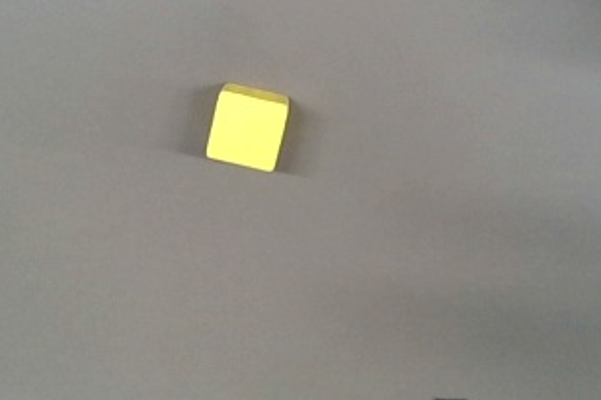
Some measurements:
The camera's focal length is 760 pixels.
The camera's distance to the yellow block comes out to 525 mm.
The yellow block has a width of 49 mm.
